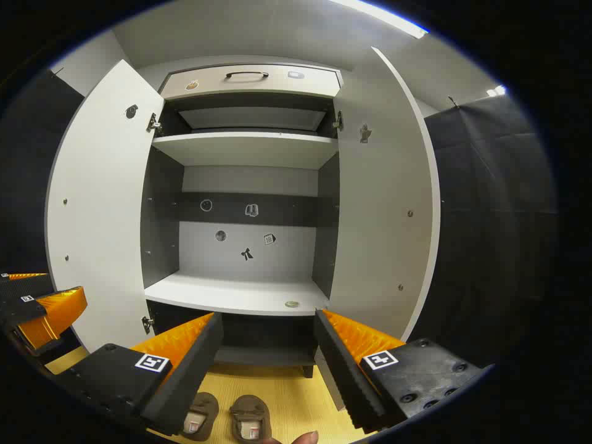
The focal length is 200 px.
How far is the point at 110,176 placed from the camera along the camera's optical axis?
0.226 metres

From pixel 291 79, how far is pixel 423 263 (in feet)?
1.769

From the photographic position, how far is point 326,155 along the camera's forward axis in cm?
53.7

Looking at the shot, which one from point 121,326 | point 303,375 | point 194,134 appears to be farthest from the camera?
point 303,375

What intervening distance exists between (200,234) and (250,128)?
1.565 feet

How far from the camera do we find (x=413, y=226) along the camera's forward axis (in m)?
0.203

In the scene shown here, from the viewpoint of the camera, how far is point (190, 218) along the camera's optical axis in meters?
0.641

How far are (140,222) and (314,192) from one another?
563mm

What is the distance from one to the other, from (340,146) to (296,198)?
30.9 centimetres

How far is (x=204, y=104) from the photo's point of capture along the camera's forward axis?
0.420 m

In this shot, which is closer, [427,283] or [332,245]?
[427,283]

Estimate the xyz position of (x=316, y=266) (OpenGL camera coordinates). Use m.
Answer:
(0.073, -0.175, -0.673)

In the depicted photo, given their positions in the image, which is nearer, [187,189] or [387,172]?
[387,172]

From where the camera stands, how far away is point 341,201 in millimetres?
424

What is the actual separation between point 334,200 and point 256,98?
37.9cm

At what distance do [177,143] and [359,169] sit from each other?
430mm

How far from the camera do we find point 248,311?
411 millimetres

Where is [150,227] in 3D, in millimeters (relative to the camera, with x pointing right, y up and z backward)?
(-380, -14, -417)

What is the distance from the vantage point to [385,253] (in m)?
0.257

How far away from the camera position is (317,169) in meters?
0.699

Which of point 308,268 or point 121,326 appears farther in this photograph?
point 308,268

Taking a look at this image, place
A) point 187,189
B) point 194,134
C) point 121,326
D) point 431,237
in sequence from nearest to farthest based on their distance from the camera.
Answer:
point 431,237 < point 121,326 < point 194,134 < point 187,189

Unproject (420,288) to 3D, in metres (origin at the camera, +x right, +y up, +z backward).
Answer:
(0.140, -0.079, -0.175)
